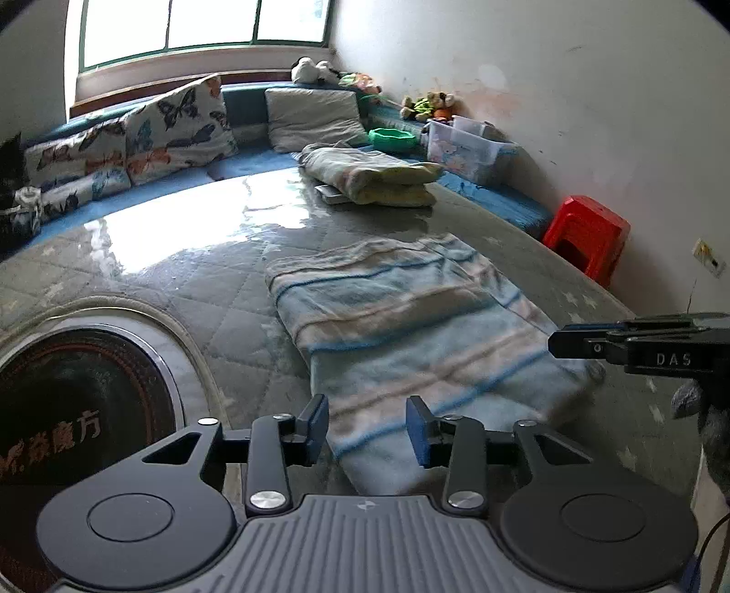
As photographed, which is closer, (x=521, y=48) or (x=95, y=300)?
(x=95, y=300)

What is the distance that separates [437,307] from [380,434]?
0.385 ft

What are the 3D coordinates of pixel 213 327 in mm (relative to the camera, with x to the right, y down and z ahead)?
(-123, 7, 254)

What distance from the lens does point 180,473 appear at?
0.208 ft

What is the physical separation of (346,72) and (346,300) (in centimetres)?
281.7

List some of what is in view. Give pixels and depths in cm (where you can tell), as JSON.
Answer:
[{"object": "blue-and-beige striped cloth", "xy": [411, 315], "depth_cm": 25.5}, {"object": "round dark inset", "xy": [69, 402]}, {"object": "red stool", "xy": [589, 233], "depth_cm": 114.3}]

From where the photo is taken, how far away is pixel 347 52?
2140 millimetres

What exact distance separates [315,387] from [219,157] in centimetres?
170.6

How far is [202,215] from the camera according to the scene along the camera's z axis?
37.4 cm

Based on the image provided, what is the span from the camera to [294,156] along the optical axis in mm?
1585

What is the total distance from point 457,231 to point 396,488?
1.132 feet

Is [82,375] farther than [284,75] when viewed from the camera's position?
No

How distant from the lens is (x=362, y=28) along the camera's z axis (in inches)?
75.41

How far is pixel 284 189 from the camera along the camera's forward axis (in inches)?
17.91

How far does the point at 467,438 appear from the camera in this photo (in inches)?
3.52

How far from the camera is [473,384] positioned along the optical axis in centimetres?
21.8

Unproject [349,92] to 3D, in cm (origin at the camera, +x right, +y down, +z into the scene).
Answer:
(-11.9, -143.1, 181.5)

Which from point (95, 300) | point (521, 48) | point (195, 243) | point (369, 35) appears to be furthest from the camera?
point (369, 35)
